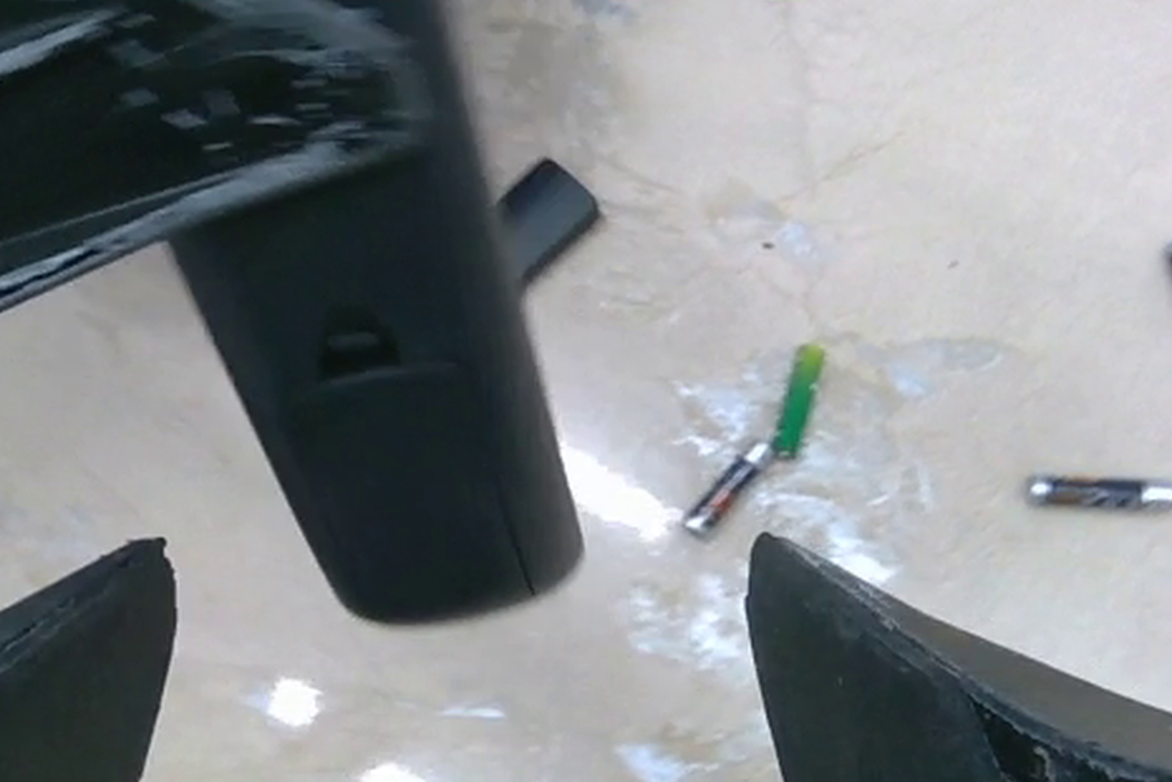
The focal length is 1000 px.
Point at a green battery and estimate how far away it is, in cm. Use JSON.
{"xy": [807, 364], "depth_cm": 37.1}
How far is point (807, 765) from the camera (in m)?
0.122
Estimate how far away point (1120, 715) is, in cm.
8.2
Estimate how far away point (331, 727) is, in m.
0.395
